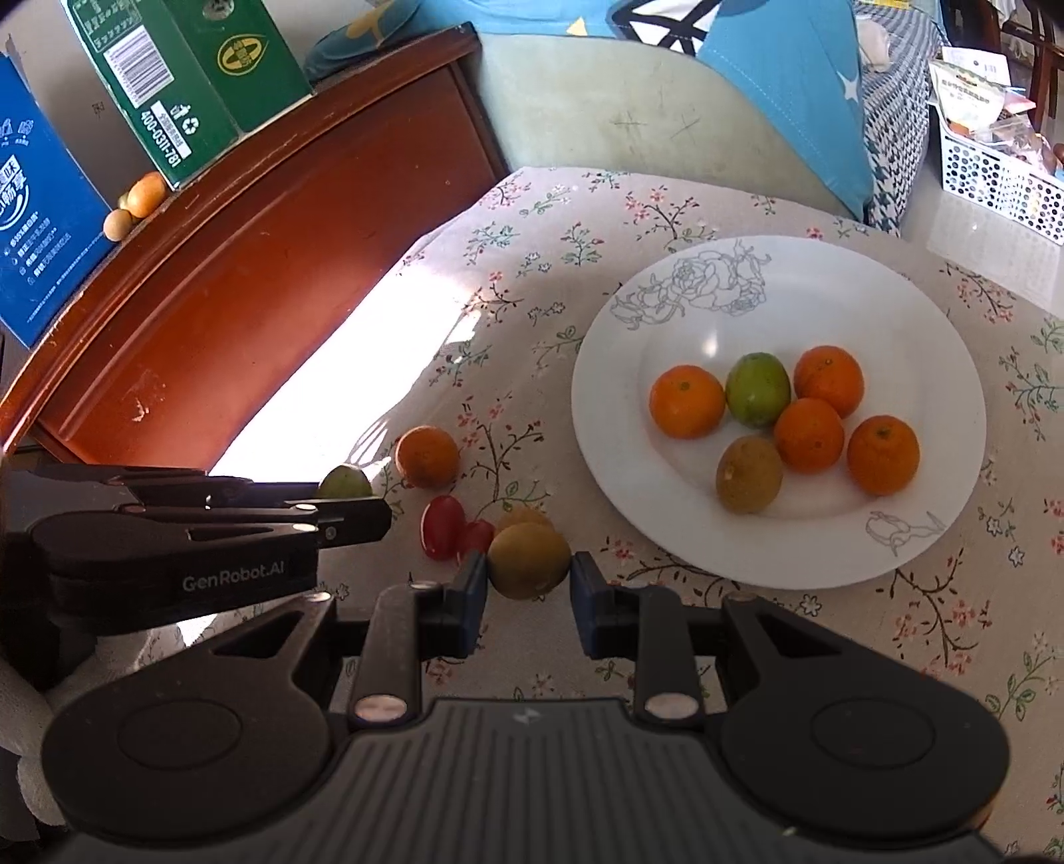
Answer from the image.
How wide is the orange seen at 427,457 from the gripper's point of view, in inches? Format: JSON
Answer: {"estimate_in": 1.3}
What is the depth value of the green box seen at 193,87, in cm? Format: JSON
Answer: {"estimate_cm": 19.5}
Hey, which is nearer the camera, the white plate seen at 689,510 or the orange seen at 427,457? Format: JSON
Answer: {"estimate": "white plate"}
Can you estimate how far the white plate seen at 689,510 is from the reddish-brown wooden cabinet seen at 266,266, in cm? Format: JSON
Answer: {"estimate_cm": 32.6}
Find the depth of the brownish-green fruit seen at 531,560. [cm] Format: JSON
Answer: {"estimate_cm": 13.7}
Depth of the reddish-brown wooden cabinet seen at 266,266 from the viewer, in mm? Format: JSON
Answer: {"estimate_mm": 314}
